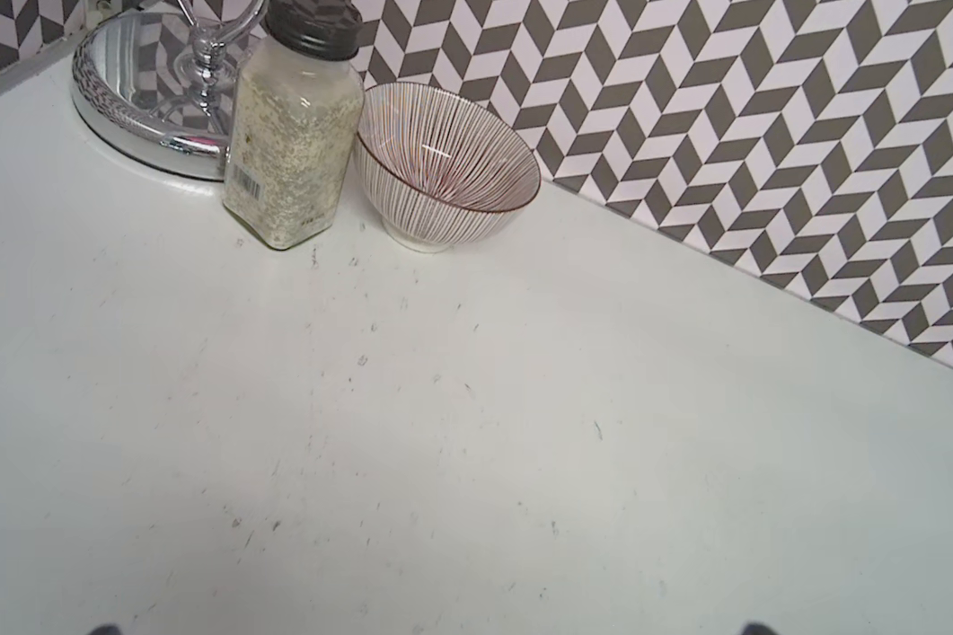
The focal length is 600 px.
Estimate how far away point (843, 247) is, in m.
0.50
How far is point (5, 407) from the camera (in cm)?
23.1
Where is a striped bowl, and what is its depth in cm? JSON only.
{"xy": [450, 174], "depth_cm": 39.4}
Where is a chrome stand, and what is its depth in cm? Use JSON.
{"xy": [156, 66], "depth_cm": 36.7}
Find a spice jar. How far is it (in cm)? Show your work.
Pixel: (300, 88)
Edges: (235, 101), (355, 131)
Span in pixels = √((355 − 235)² + (131 − 101)²) = 124 px
Actual span ≈ 5.8 cm
Depth = focal length × actual span / span in pixels = 600 × 5.8 / 124 = 28.1 cm
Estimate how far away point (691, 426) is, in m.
0.36
